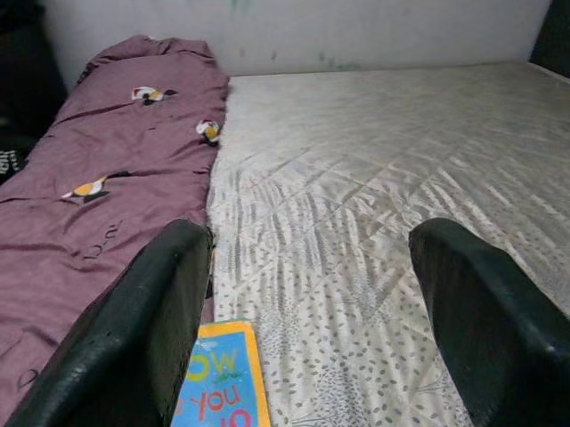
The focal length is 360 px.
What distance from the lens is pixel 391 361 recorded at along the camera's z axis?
47.3 cm

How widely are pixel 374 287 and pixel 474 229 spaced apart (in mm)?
247

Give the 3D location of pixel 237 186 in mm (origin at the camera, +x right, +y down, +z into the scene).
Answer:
(-106, -53, 801)

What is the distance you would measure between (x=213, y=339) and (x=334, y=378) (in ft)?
0.54

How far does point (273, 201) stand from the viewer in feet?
2.47

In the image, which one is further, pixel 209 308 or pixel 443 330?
pixel 209 308

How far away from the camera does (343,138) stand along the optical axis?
968 millimetres

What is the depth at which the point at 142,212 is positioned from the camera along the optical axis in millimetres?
676

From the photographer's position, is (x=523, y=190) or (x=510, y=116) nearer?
(x=523, y=190)

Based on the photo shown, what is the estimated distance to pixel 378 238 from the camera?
2.164 feet

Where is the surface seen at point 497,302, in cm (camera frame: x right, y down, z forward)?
(3.8, 1.7, 6.6)

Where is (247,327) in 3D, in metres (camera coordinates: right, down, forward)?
(-0.053, 0.162, 0.499)

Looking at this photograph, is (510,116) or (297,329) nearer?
(297,329)

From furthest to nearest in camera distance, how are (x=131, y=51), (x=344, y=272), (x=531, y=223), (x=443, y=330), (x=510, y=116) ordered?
1. (x=131, y=51)
2. (x=510, y=116)
3. (x=531, y=223)
4. (x=344, y=272)
5. (x=443, y=330)

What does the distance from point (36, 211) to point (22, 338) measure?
0.34 meters

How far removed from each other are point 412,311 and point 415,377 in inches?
4.01

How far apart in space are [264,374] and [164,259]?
442 mm

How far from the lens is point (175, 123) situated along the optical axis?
0.97 m

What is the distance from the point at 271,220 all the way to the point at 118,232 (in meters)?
0.27

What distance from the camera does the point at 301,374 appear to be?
1.529 ft

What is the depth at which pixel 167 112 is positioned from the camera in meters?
1.04

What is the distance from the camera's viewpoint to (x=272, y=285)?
1.910 ft

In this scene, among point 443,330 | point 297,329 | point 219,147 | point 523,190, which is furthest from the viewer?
point 219,147
